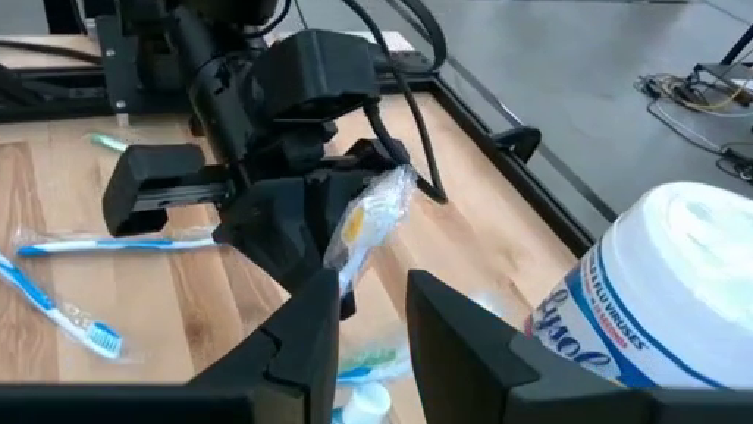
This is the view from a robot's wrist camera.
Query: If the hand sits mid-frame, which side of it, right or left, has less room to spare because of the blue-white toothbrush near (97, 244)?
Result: left
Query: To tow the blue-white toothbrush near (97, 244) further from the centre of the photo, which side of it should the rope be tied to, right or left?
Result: left
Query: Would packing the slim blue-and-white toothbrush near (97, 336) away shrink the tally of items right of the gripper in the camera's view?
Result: no
